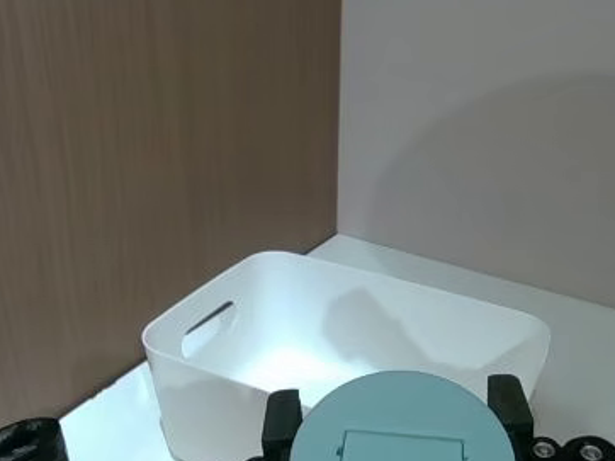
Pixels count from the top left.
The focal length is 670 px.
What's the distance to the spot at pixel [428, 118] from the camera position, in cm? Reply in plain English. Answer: The estimated depth of the spot at pixel [428, 118] from the camera is 82.1 centimetres.
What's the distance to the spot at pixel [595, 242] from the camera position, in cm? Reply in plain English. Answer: The estimated depth of the spot at pixel [595, 242] from the camera is 75.3 centimetres.
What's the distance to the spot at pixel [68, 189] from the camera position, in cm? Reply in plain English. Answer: The estimated depth of the spot at pixel [68, 189] from the camera is 58.4 centimetres.
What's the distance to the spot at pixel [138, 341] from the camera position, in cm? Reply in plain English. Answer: The estimated depth of the spot at pixel [138, 341] from the camera is 70.1 centimetres.
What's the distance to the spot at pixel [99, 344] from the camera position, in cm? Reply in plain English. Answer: The estimated depth of the spot at pixel [99, 344] from the camera is 65.8 centimetres.
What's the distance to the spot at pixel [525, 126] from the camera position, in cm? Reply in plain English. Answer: The estimated depth of the spot at pixel [525, 126] from the camera is 75.2 centimetres.
